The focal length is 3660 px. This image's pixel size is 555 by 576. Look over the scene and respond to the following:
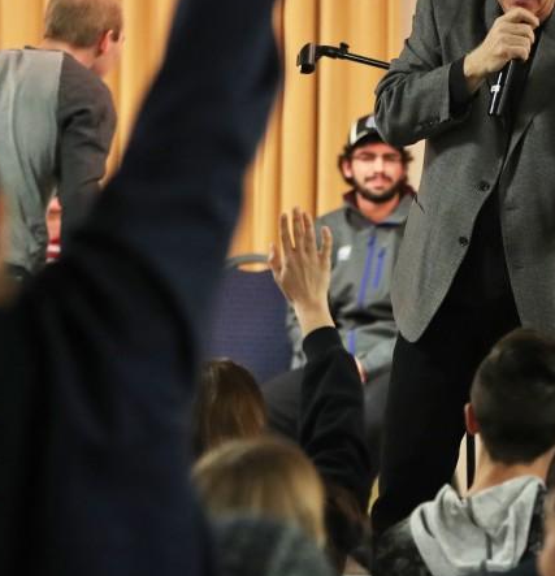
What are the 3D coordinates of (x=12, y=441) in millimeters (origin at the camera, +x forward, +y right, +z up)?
(2360, -171, -99)

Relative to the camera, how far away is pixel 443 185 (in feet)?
22.0

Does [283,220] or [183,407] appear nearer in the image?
[183,407]

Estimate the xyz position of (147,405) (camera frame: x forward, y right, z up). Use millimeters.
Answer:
(2423, -86, -77)

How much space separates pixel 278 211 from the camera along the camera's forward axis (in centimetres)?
1283

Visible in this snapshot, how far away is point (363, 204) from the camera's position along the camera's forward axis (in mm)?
11696

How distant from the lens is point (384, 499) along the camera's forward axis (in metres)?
6.53

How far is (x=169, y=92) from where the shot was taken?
2.54 metres

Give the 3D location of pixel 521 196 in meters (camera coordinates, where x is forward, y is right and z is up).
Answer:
(6.61, 0.44, 0.16)

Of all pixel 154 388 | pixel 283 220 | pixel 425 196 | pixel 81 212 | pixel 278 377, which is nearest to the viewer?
pixel 154 388

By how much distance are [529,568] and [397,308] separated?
2.38 m

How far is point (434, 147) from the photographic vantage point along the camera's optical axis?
22.3 feet

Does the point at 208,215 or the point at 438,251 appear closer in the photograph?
the point at 208,215

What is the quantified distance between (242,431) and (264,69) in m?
3.33

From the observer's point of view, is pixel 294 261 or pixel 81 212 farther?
pixel 81 212

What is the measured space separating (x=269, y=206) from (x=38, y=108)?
189 inches

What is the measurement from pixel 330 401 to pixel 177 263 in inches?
114

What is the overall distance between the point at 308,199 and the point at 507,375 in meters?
7.58

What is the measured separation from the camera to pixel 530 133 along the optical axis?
6678 millimetres

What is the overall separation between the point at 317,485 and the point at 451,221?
2.74 meters

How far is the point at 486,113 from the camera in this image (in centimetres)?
671

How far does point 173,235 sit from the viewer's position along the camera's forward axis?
2.49 metres

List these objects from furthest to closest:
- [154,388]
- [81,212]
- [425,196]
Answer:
[81,212] > [425,196] > [154,388]
